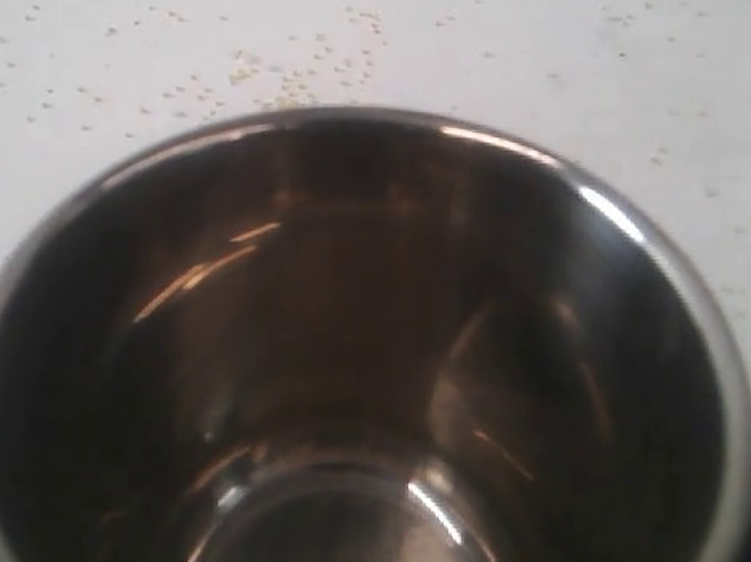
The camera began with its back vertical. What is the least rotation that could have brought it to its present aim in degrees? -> 55 degrees.
